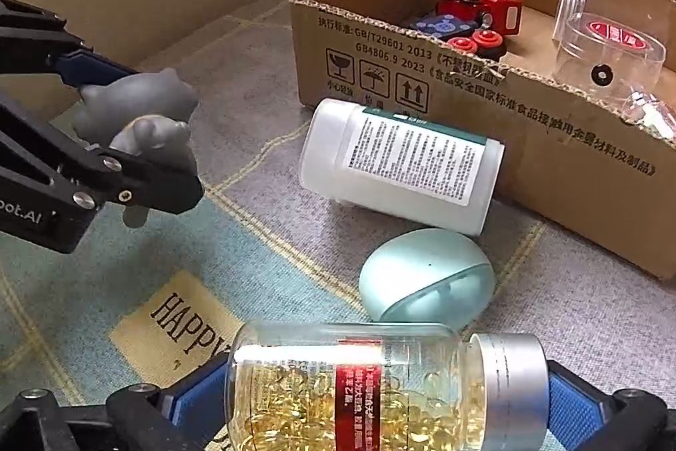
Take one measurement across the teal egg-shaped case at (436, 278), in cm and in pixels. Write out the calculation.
True size ≈ 5.8 cm
Edge pixels: (361, 269), (495, 286)
Apparent size = √((495 - 361)² + (286 - 269)²) = 135 px
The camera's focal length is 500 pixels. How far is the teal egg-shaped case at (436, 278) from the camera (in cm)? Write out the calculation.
Depth = focal length · true size / apparent size = 500 · 5.8 / 135 = 21.5 cm
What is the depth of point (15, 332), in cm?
19.8
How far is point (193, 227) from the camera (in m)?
0.248
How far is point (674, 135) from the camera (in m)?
0.249
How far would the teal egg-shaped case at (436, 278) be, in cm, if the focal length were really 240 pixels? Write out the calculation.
Depth = focal length · true size / apparent size = 240 · 5.8 / 135 = 10.3 cm
